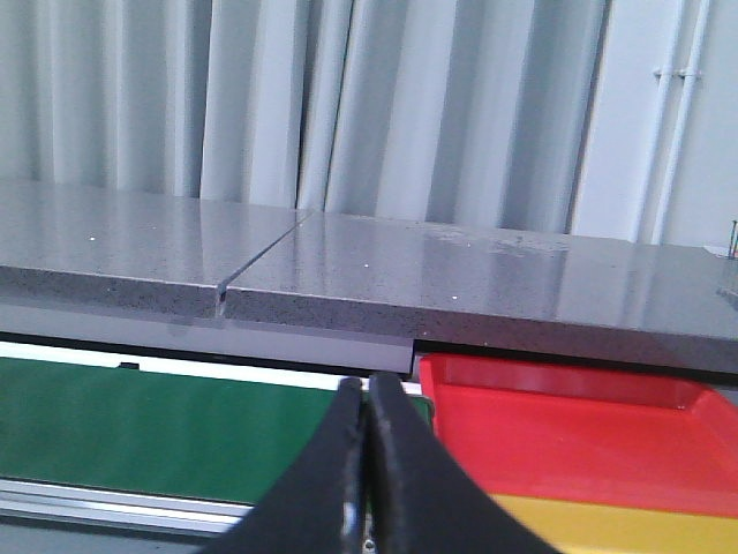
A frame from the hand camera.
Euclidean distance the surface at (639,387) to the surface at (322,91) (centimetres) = 85.5
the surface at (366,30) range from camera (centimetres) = 116.5
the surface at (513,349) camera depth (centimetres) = 63.6
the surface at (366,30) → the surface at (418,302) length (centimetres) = 73.5
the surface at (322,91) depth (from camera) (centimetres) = 120.7
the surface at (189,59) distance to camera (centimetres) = 121.2
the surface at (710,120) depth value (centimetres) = 115.8
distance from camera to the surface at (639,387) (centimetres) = 64.1
